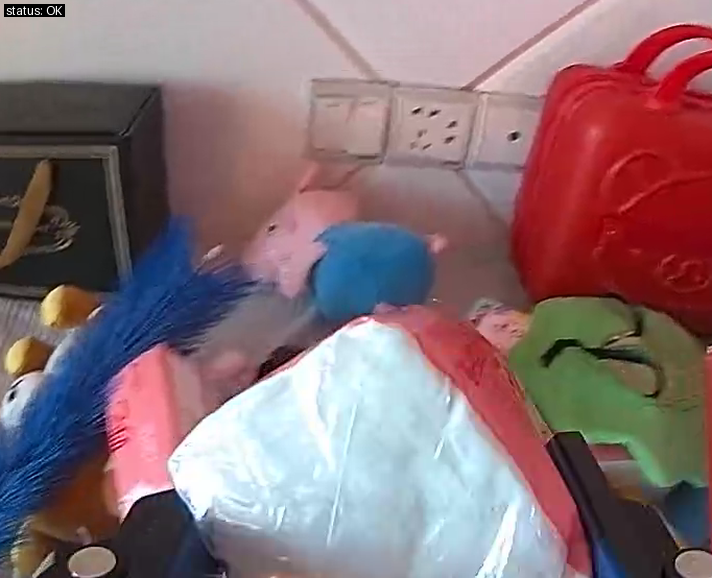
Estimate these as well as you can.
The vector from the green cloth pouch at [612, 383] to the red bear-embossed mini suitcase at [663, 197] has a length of 175 millimetres.
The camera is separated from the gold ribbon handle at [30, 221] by 499 millimetres.
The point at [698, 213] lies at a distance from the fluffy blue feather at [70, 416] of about 520 millimetres.
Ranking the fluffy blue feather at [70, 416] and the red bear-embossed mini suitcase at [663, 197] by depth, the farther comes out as the red bear-embossed mini suitcase.
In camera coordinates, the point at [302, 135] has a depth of 626 millimetres.
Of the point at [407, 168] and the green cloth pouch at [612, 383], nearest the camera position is the green cloth pouch at [612, 383].
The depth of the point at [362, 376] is 92 millimetres.
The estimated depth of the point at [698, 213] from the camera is 513 millimetres.
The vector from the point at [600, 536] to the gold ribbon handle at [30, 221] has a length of 530 millimetres.
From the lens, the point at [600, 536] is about 83 millimetres away.
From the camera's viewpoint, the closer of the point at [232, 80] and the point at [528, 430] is the point at [528, 430].
